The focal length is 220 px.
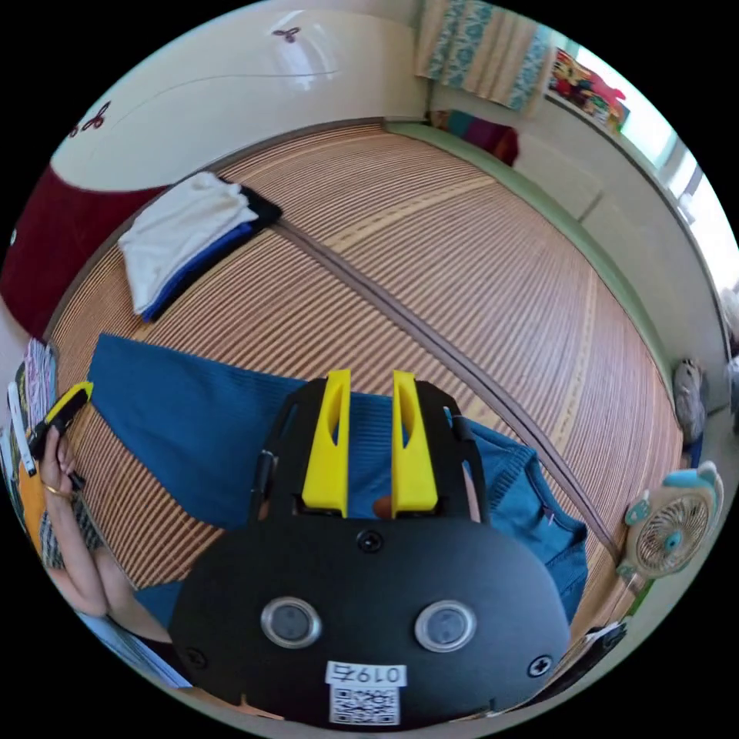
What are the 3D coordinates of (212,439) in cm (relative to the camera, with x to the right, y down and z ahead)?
(-21.2, 8.2, 23.0)

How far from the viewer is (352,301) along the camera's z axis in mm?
332

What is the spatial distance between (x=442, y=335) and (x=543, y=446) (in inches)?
10.20

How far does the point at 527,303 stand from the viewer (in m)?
0.379

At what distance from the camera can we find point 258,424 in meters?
0.242

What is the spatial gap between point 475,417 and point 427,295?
0.216 m

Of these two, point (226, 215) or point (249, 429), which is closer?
point (249, 429)

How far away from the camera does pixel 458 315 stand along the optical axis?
1.139 ft

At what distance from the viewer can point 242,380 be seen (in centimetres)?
25.6

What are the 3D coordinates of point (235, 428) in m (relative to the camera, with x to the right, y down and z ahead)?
(-0.176, 0.066, 0.238)

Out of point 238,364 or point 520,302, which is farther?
point 520,302

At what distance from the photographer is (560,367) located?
13.72 inches

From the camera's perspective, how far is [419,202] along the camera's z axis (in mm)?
425

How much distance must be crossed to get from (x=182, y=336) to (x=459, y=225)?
0.619 m

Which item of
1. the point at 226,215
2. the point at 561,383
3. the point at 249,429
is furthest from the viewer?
the point at 561,383

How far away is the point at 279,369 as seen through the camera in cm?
28.2

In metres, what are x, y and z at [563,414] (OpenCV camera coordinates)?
(0.371, 0.074, 0.322)

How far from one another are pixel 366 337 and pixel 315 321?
0.267 feet

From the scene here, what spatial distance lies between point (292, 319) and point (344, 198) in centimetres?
34.6

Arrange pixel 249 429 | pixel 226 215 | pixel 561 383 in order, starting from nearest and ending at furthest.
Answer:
pixel 249 429, pixel 226 215, pixel 561 383

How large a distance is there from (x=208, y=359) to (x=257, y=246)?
0.247 metres

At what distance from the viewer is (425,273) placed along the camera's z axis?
0.363 meters
